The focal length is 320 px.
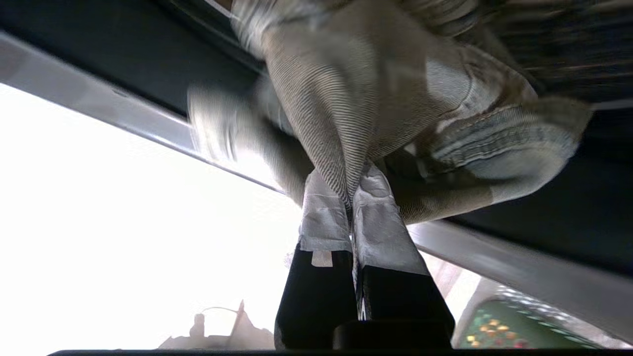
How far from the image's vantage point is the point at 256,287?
679mm

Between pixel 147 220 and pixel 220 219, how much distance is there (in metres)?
0.168

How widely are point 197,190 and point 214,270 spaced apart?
0.577ft

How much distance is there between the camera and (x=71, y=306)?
709mm

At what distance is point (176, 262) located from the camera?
2.280 ft

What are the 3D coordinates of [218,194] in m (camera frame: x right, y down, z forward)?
(-0.218, 0.032, 0.695)

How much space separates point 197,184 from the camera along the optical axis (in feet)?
2.295

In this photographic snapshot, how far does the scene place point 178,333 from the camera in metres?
0.686

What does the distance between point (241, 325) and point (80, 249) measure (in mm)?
401

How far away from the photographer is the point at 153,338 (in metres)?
0.690

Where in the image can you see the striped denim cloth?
[395,99]

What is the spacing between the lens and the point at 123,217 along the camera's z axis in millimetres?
710

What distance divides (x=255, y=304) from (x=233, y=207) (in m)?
0.210

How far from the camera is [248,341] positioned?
0.673 m

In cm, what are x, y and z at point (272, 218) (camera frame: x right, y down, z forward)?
(-10.0, 8.4, 68.4)
